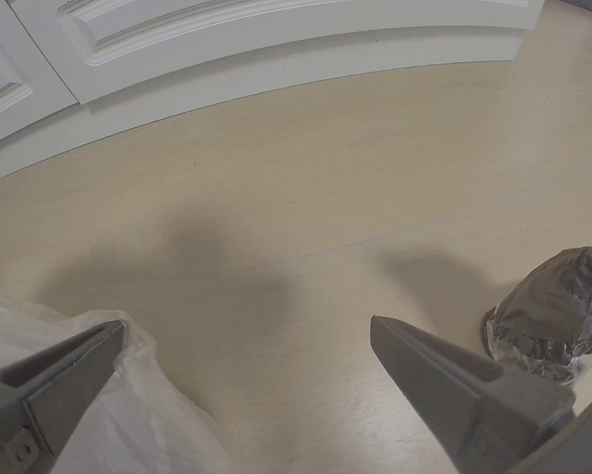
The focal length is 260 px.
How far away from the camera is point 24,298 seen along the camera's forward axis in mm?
231

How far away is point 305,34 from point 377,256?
280mm

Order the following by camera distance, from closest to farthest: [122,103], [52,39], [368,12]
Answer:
[52,39]
[368,12]
[122,103]

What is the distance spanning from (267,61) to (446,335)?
1.244 feet

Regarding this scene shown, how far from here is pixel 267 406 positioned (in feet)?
0.690

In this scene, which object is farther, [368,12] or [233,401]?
[368,12]

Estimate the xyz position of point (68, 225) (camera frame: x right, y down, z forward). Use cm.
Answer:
(-31.2, -0.4, 27.5)

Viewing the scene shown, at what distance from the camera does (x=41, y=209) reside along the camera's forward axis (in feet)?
0.939

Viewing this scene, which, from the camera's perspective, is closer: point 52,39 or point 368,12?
point 52,39

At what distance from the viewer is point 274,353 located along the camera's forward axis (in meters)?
0.228

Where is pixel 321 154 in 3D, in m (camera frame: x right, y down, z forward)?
(0.033, -0.098, 0.308)

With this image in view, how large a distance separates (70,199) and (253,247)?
0.295 m

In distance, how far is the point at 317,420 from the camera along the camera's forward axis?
20.6cm

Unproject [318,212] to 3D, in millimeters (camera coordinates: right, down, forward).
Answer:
(24, -25, 279)

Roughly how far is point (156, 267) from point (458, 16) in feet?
1.774

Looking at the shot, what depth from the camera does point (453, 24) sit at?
29.5 cm

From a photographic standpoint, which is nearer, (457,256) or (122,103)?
(457,256)

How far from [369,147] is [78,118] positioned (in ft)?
1.411

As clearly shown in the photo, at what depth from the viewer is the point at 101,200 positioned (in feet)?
0.952

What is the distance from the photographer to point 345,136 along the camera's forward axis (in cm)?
31.9

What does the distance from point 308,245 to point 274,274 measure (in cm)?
4.4

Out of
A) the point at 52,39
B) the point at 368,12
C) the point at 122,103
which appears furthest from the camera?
the point at 122,103

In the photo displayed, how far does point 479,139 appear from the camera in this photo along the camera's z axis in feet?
1.027
